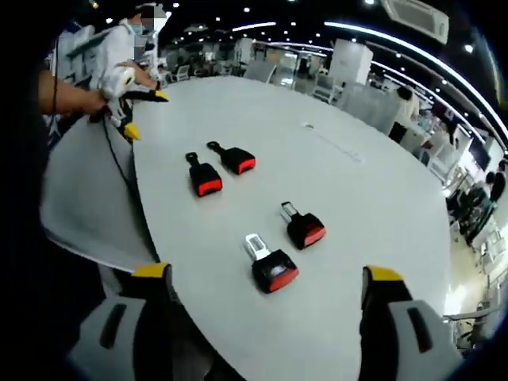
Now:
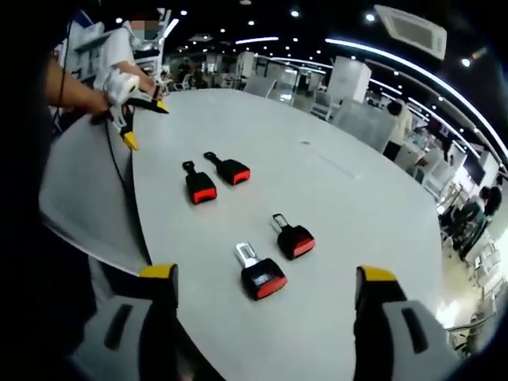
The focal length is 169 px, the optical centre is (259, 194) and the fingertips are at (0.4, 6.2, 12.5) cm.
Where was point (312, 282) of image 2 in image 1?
[323, 273]
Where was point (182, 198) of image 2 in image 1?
[187, 191]
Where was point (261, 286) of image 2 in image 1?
[273, 279]
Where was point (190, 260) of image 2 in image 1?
[197, 256]
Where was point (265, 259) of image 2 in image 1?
[276, 250]
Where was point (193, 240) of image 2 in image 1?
[199, 235]
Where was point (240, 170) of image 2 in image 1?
[245, 158]
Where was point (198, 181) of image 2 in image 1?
[203, 172]
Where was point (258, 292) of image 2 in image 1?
[270, 285]
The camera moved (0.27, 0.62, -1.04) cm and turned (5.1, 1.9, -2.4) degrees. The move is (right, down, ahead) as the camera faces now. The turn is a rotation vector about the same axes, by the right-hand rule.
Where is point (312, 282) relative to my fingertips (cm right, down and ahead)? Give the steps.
In image 1: (323, 273)
Lens distortion: too large to triangulate
Depth ~ 22.0 cm
Right of the camera ~ 7.9 cm
Down from the camera ~ 13.3 cm
Offset = (right, down, depth) - fingertips = (7.9, 13.3, 22.0) - (0.4, 6.2, 12.5) = (7.5, 7.1, 9.5) cm
Between the fingers? no
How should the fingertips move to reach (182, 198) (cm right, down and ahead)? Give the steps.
In image 1: (187, 191)
Lens distortion: small
Without the rotation = (187, 191) rotated by (-5.1, -1.9, 2.4) degrees = (180, 203)
Shift in y = 203 - 198 = 5 px, too small to triangulate
Depth ~ 30.1 cm
Right of the camera ~ -14.8 cm
Down from the camera ~ 0.8 cm
Offset = (right, down, depth) - fingertips = (-14.8, 0.8, 30.1) - (0.4, 6.2, 12.5) = (-15.2, -5.4, 17.6) cm
Between the fingers? no
